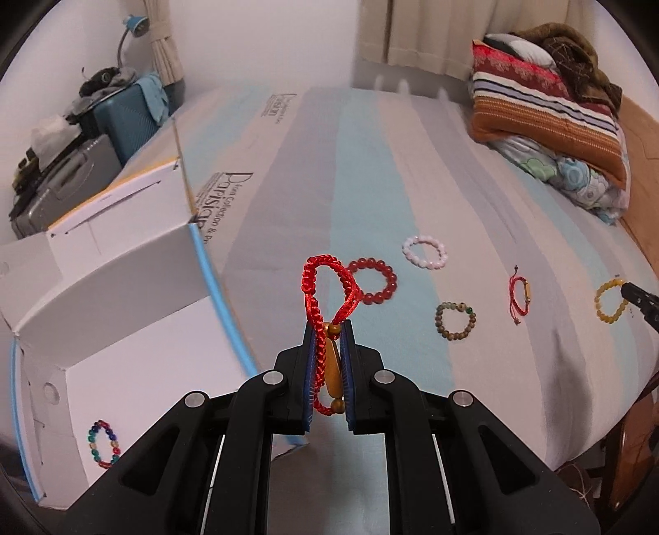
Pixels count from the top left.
Between pixel (465,131) and pixel (114,221), the one that lies farther from the camera is pixel (465,131).
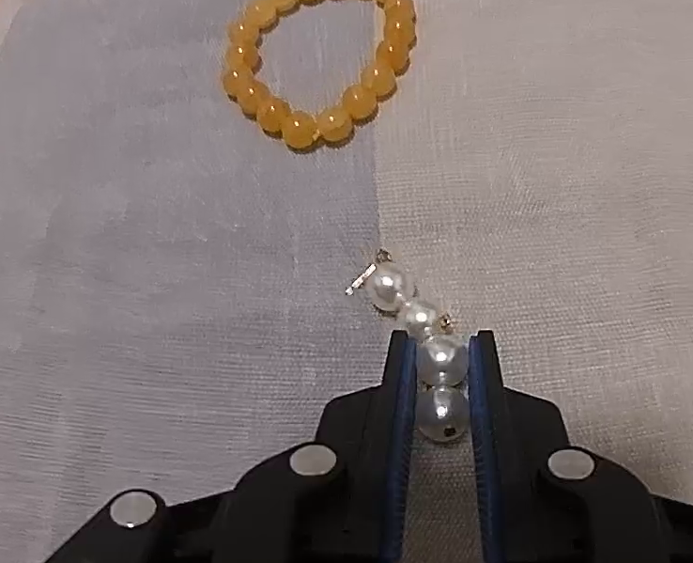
Between pixel (233,419) and pixel (77,220), the one that lies farther from the camera is pixel (77,220).
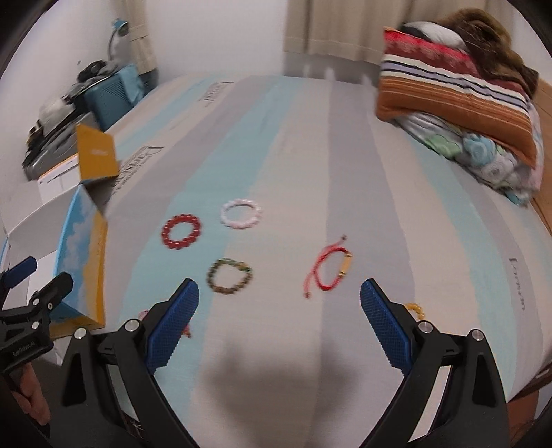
Between pixel (384,171) and pixel (422,115), the one that lies farther from the camera is pixel (422,115).
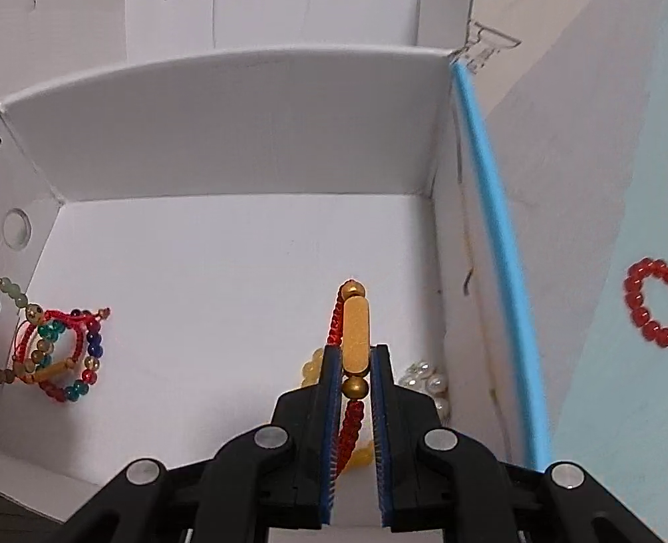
Between pixel (648,374) and pixel (340,370), the one that lies farther from the camera is pixel (648,374).
